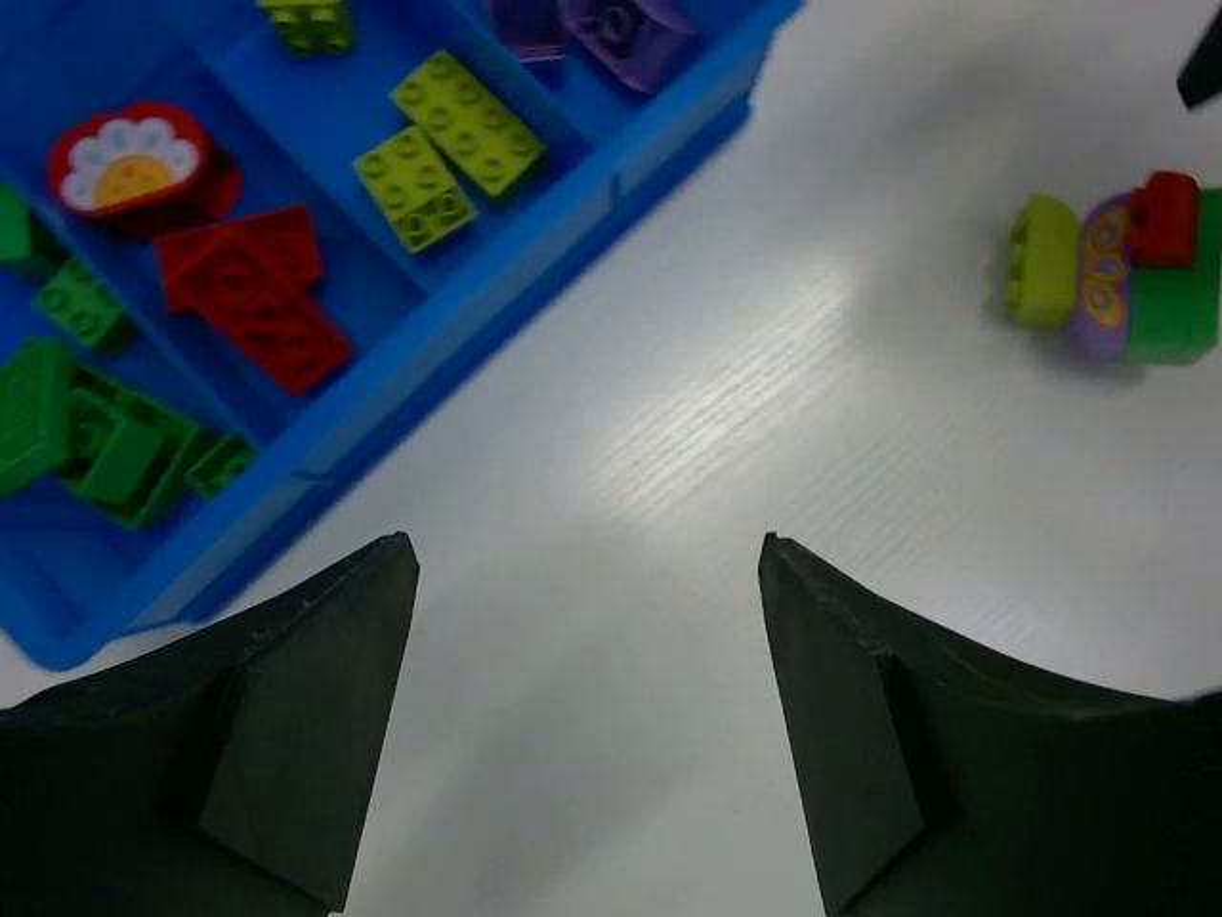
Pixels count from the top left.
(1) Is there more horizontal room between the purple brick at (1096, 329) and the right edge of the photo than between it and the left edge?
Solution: no
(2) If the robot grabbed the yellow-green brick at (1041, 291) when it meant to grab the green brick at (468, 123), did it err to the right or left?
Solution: right
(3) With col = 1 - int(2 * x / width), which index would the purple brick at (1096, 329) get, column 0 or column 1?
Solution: column 0
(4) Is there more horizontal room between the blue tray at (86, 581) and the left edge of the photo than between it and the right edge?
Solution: no
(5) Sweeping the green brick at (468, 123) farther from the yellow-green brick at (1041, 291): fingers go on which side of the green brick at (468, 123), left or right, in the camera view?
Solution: right
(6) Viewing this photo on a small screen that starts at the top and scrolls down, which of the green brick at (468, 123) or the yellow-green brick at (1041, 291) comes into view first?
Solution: the green brick
